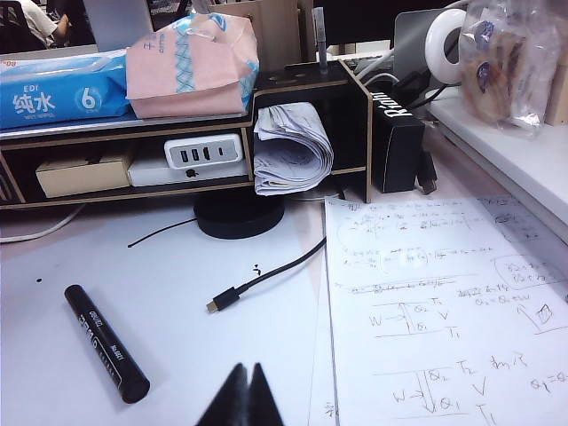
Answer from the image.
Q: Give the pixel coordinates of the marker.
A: x=105, y=341
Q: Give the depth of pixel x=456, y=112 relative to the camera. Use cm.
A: Measured from the camera, pixel x=456, y=112 is 51.6 centimeters away.
